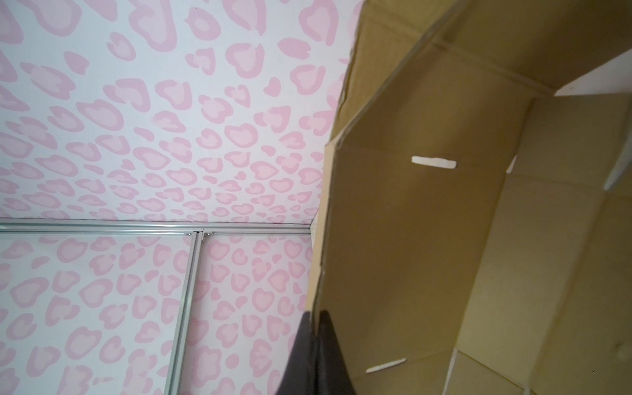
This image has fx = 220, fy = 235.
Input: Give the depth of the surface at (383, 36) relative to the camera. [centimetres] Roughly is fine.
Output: 9
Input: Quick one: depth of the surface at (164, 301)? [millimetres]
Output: 658
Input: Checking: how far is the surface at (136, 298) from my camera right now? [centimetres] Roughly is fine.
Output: 64
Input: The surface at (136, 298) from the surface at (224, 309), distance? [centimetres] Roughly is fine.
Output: 25
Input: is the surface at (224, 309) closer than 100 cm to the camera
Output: Yes
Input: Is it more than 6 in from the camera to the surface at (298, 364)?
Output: No
